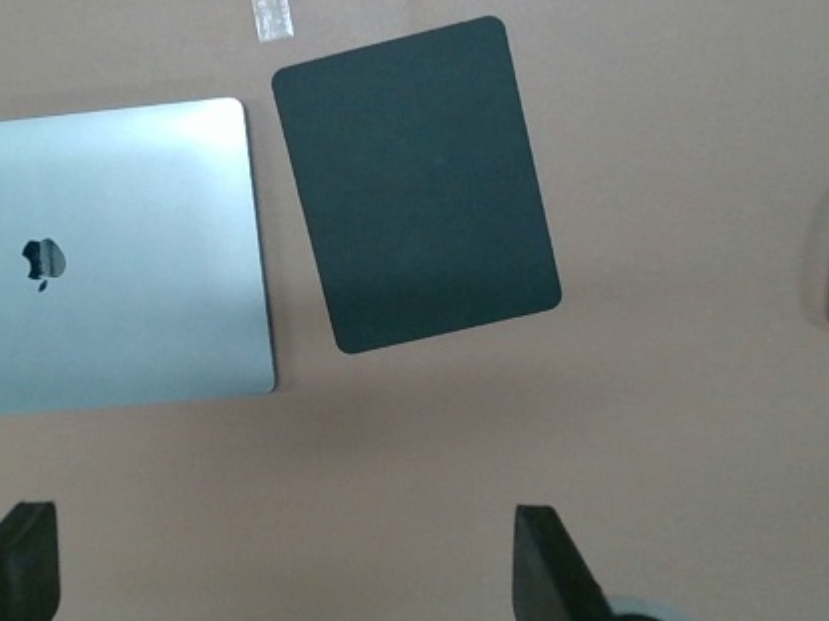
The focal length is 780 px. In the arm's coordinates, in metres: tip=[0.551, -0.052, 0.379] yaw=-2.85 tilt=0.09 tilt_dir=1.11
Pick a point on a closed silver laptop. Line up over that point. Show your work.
Closed silver laptop: pixel (50, 260)
Going straight down, the gripper lands at: (355, 234)
Offset right in the picture ~ -0.216 m
Offset up in the picture ~ -0.014 m
Picture right, in the arm's axes = (cos(yaw), sin(yaw)) = (cos(-2.85), sin(-2.85)) = (-0.958, -0.287)
Picture up, in the arm's axes = (-sin(yaw), cos(yaw)) = (0.287, -0.958)
Move = offset right * picture right + offset up * picture up = -0.216 * (-0.958, -0.287) + (-0.014) * (0.287, -0.958) = (0.203, 0.075) m
Target = tip + move = (0.551, -0.052) + (0.203, 0.075) = (0.754, 0.023) m
Distance to move = sqrt(0.203**2 + 0.075**2) = 0.216 m
Lined up to begin with (within 0.02 m)? 0.216 >= 0.02, so no
